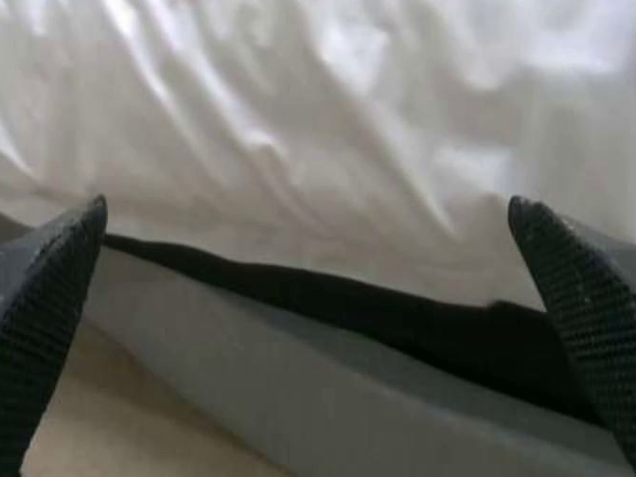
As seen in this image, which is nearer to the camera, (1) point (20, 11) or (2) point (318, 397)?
(1) point (20, 11)

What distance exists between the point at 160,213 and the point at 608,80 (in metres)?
0.39

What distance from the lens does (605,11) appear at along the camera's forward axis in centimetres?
31.9

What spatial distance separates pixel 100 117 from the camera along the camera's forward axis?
1.334 feet

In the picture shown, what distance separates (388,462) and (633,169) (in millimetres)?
329

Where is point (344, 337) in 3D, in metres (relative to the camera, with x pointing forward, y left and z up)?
(0.520, -0.029, -0.082)

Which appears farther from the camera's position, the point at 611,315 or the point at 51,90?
the point at 51,90

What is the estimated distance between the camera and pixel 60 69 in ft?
1.30

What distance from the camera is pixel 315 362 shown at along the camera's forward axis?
0.52 m

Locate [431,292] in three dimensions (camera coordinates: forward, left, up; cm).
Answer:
(44.1, -10.4, -3.7)

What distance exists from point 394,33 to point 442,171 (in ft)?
0.30

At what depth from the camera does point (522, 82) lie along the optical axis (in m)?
0.34

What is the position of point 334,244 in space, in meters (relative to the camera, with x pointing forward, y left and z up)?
(0.444, -0.015, -0.004)

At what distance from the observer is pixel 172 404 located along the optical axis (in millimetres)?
663

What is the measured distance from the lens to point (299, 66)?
0.37m

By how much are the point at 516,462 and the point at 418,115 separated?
0.957ft

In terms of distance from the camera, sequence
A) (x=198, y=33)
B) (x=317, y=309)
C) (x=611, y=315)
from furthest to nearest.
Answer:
(x=317, y=309) > (x=198, y=33) > (x=611, y=315)

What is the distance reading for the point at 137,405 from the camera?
0.65 m

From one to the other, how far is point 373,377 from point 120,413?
372mm

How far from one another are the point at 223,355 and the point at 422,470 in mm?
253

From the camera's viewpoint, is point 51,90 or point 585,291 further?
point 51,90

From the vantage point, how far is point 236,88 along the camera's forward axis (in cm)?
38.8

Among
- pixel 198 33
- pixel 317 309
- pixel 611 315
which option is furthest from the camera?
pixel 317 309
